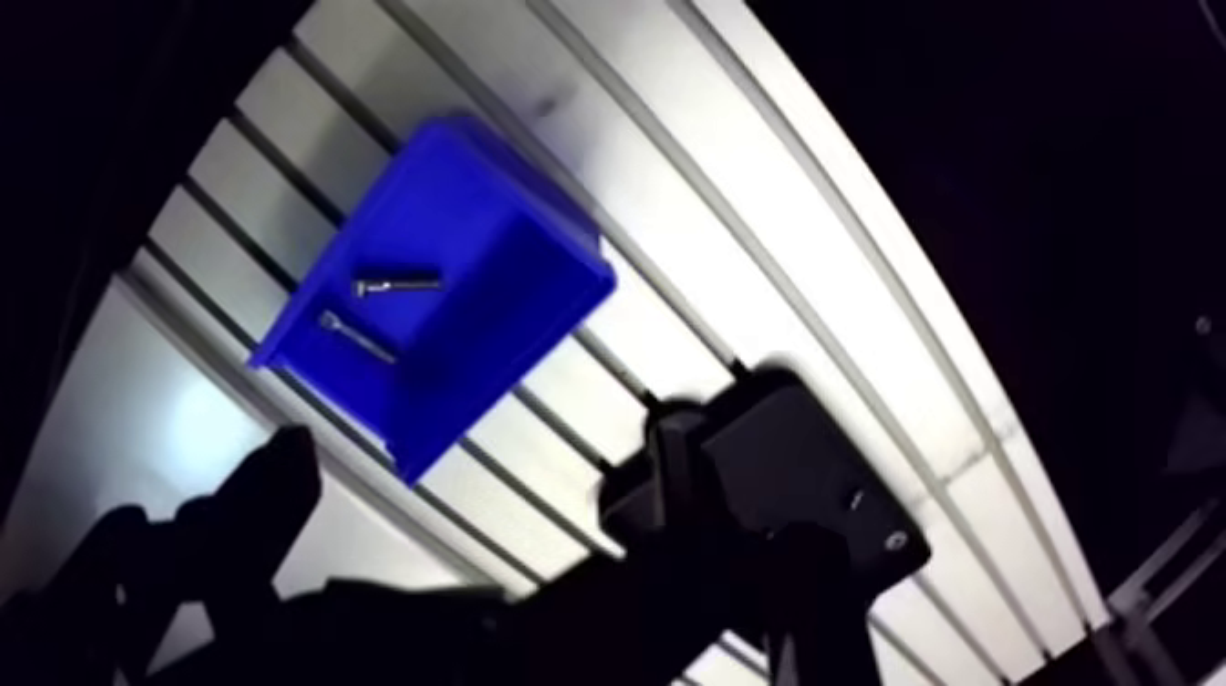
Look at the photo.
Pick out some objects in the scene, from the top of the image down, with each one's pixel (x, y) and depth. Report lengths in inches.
- blue plastic bin: [520, 265], 13.9 in
- metal bolt: [360, 287], 13.6 in

